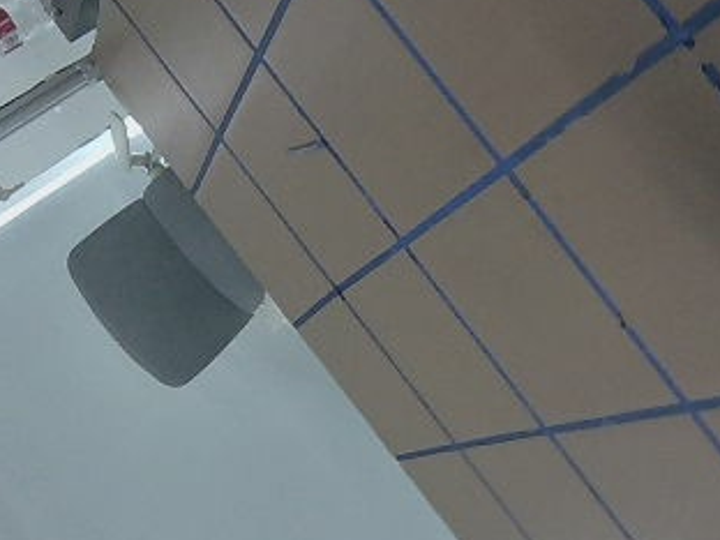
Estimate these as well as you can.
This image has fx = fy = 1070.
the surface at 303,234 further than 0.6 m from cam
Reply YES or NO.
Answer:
YES.
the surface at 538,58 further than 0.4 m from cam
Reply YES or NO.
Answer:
YES.
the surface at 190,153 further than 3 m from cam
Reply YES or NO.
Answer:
NO.
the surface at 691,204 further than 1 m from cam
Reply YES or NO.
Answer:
NO.
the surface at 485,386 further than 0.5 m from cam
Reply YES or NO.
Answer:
YES.
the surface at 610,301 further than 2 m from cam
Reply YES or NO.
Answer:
NO.
